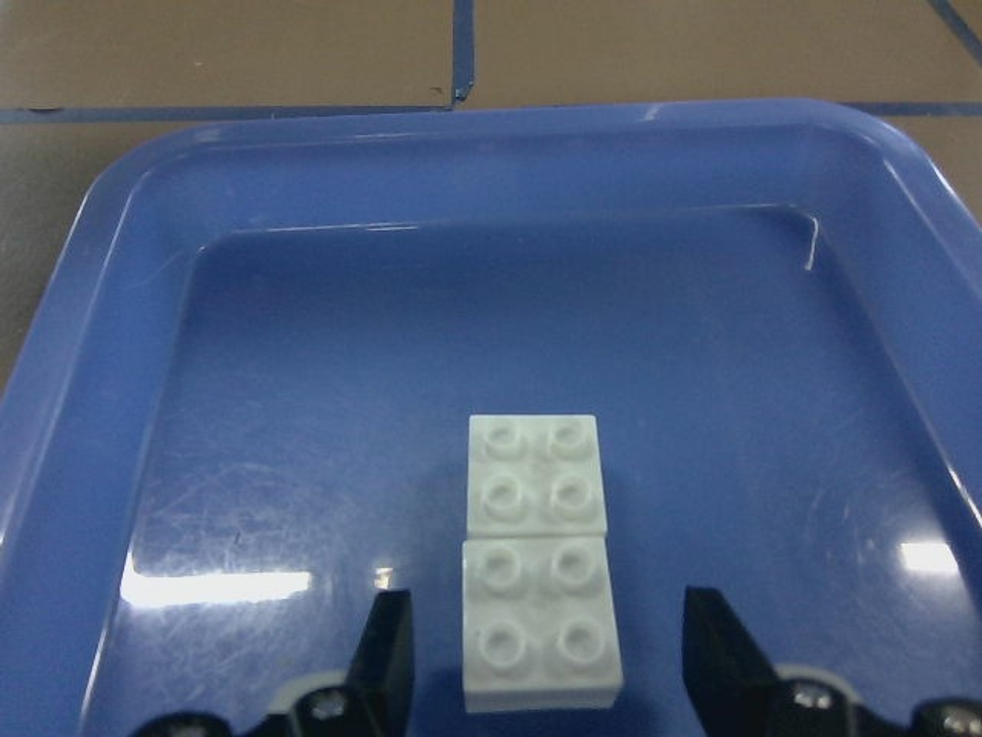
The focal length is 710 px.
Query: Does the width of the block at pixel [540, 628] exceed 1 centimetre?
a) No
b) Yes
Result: b
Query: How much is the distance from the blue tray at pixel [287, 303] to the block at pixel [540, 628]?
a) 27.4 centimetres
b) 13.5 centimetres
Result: b
